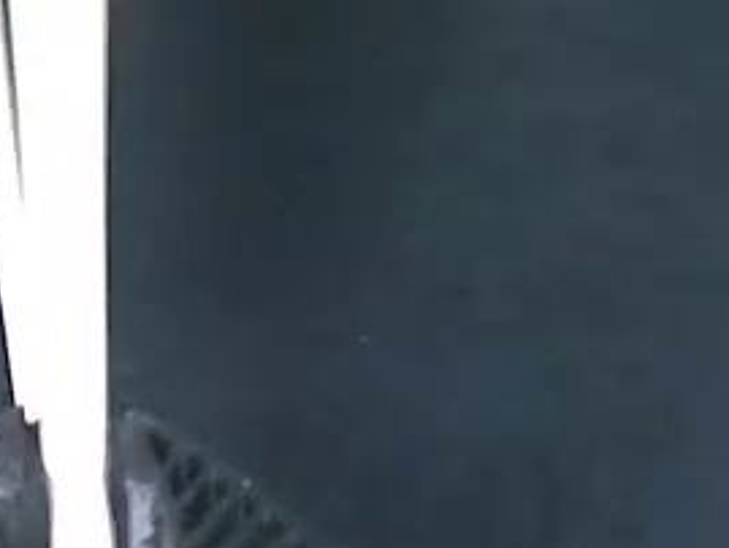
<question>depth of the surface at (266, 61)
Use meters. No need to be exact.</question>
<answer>0.24 m</answer>
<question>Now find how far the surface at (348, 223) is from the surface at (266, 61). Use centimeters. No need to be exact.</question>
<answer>4 cm</answer>
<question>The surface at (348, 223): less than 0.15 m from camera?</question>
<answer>no</answer>
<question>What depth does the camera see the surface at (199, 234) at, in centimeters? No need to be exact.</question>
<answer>24 cm</answer>
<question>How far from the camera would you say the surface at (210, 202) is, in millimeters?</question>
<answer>238 mm</answer>
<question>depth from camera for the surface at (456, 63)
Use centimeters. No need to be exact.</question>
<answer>26 cm</answer>
